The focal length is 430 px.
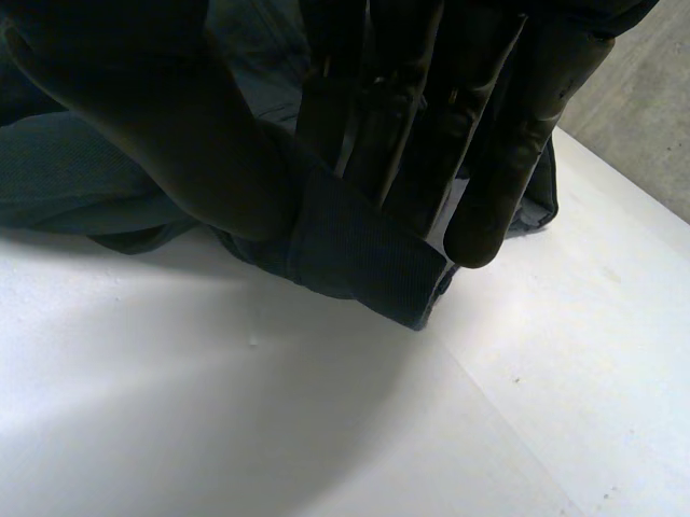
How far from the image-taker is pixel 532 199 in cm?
29.3

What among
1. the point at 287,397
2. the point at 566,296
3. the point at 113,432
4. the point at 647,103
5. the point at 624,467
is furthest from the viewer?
the point at 647,103

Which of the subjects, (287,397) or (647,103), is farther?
(647,103)

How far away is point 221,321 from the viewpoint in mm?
144

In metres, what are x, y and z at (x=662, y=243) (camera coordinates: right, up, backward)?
(0.316, 0.011, -0.414)

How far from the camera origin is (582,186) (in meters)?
0.437

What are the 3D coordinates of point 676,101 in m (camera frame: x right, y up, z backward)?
(0.421, 0.193, -0.528)

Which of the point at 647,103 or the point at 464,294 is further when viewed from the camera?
the point at 647,103

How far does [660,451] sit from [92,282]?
0.241 meters

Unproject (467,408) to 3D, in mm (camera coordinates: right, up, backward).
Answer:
(47, -58, -159)

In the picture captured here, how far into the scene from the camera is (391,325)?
0.575ft

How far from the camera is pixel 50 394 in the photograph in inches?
4.36

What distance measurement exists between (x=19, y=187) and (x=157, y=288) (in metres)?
0.049

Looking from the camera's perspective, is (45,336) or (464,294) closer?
(45,336)

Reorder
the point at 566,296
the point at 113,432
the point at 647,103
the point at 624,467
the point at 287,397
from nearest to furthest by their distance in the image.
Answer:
the point at 113,432
the point at 287,397
the point at 624,467
the point at 566,296
the point at 647,103

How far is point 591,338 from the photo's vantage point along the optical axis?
0.751 ft

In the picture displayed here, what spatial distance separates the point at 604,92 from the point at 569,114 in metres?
0.050

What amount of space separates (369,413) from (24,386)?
99 mm

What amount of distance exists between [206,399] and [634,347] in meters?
0.239

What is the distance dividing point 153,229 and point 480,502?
141mm

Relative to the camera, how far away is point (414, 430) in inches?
5.62

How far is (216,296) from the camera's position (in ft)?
0.493

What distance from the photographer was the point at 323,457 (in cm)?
12.5
